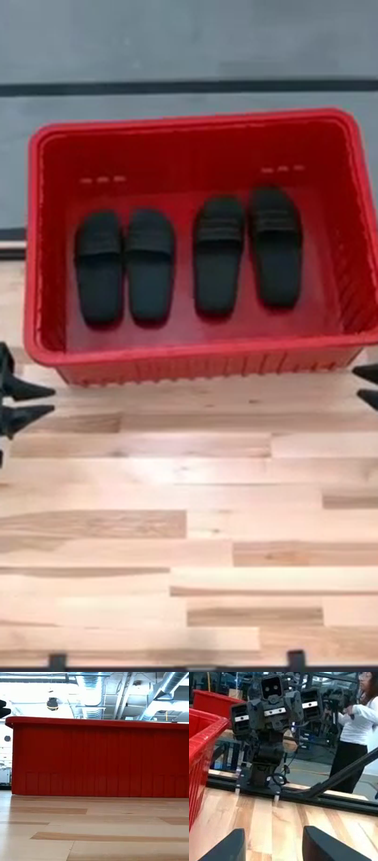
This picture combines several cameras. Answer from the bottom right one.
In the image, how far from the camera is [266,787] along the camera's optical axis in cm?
76.8

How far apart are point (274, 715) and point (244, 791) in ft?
0.83

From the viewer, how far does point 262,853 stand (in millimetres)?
471

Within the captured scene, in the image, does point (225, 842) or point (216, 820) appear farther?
point (216, 820)

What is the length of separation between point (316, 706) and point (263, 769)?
23.2 centimetres

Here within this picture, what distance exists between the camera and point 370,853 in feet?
1.85

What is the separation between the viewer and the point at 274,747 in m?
0.71

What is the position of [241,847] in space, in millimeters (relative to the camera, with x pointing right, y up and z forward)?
(-13, -25, 83)

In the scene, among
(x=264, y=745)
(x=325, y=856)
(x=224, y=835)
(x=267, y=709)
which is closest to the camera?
(x=325, y=856)

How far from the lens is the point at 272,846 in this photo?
19.80 inches

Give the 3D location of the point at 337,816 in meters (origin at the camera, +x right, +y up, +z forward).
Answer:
(0.138, -0.130, 0.734)

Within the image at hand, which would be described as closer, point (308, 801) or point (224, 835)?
point (224, 835)

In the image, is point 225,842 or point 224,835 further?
point 224,835

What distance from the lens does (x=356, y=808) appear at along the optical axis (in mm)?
800

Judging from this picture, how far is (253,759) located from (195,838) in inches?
12.40

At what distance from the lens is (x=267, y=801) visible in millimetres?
735

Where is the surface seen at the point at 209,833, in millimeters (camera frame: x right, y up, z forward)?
(-138, -125, 499)

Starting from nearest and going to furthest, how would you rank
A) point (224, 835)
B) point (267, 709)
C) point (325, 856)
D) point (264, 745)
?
point (325, 856) < point (224, 835) < point (267, 709) < point (264, 745)

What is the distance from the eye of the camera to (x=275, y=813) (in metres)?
0.66

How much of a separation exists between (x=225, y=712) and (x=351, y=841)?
1.92 metres

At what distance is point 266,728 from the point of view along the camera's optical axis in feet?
1.98

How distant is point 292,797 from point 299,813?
0.09 meters

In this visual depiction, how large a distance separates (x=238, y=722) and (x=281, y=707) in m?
0.10
